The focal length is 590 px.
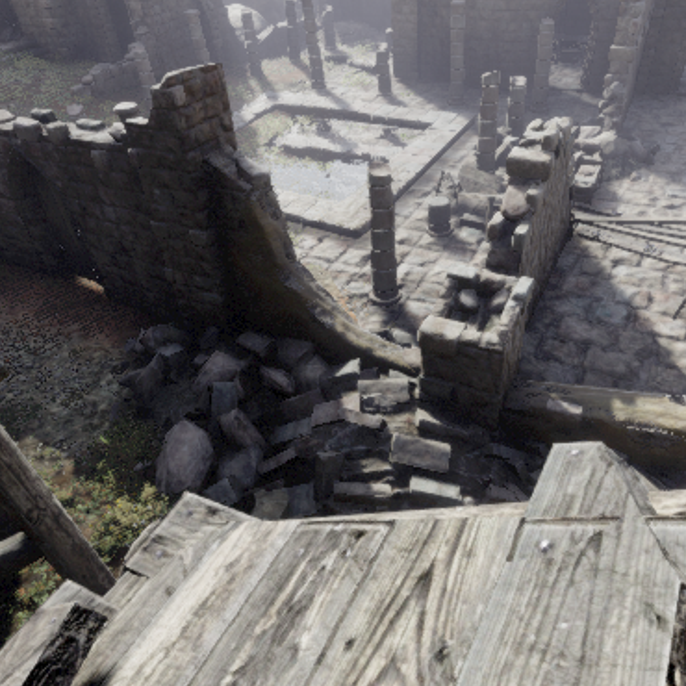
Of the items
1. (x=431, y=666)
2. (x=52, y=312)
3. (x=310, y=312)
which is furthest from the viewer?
(x=52, y=312)

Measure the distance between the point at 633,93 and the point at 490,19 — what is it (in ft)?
22.4

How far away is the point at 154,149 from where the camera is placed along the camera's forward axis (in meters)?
9.99

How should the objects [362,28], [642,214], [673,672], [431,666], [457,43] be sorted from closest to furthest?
[673,672] → [431,666] → [642,214] → [457,43] → [362,28]

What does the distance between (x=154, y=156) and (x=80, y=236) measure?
491 centimetres

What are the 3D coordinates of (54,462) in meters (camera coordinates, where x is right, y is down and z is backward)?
(-4.87, 1.98, -10.48)

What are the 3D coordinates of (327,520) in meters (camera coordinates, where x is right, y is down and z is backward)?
(-0.05, 0.64, -2.25)

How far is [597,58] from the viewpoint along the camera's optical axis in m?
23.0

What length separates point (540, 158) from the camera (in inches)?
398

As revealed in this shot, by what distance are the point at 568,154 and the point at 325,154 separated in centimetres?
1146

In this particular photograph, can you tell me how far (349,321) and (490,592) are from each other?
10072 mm

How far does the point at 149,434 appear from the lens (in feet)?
35.9

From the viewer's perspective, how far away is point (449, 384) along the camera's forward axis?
9.70 metres

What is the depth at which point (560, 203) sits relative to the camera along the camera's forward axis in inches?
506

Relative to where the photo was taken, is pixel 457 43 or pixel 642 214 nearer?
pixel 642 214

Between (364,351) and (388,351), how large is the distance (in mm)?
449

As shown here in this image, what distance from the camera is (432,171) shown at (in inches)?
755

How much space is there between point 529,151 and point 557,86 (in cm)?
1730

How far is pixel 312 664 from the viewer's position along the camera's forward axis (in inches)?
63.1

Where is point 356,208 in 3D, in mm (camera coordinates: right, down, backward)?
(417, -3962, -16997)

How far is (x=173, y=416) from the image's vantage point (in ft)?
36.3

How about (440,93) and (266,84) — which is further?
(266,84)

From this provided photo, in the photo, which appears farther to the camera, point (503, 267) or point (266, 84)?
point (266, 84)
